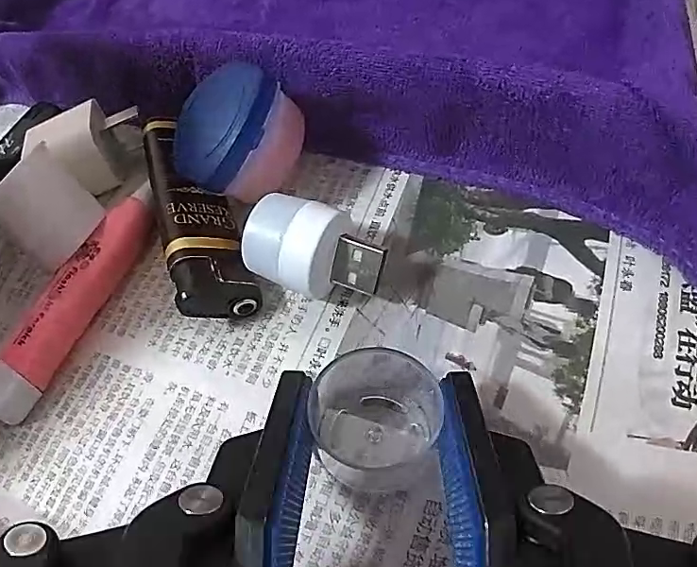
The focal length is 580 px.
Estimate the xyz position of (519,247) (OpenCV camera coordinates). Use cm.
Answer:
(4.6, -0.9, 15.0)

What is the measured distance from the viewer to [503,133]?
0.470 feet

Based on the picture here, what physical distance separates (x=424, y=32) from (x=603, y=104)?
0.099m

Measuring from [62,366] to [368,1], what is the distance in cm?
18.1

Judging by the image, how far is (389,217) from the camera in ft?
0.536

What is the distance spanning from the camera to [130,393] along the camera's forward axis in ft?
0.475

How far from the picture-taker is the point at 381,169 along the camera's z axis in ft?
0.569

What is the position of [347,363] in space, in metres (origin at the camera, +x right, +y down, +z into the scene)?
(0.000, 0.019, 0.134)

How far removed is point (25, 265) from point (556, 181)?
0.172 m

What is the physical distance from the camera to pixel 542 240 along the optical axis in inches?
5.91

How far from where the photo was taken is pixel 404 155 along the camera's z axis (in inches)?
6.49

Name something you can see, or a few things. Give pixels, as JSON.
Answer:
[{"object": "small clear plastic cup", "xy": [379, 421]}]

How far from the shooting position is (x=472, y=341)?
13.8cm

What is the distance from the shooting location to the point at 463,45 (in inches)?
7.65

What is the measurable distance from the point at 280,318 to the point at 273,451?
0.064 metres

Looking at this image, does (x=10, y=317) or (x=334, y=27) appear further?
(x=334, y=27)

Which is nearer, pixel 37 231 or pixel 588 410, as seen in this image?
pixel 588 410

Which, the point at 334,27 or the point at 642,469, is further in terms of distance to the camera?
the point at 334,27
